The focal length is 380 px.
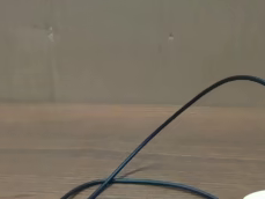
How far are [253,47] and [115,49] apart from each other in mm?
221

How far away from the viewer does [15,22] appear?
0.61 metres

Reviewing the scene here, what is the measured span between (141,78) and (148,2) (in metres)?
0.12

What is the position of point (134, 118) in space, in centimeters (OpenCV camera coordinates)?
(0.4, 3.1, 59.0)

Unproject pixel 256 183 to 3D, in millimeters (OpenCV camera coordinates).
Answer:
(144, 98, 429)

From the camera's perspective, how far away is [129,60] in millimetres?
618

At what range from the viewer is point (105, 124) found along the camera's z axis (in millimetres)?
569

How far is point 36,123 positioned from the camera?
574 millimetres

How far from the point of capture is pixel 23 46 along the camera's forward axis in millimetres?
623

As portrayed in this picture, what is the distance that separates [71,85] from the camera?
640 mm

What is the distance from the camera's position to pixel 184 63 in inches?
24.11

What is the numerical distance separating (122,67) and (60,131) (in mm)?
151

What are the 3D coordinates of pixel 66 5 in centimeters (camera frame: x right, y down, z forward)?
(-10.2, -14.6, 59.4)

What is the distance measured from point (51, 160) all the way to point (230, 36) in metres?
0.33

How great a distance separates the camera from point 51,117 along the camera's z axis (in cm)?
59.5

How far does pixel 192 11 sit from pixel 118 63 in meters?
0.14

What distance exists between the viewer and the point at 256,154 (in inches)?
19.26

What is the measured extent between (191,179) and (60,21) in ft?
1.08
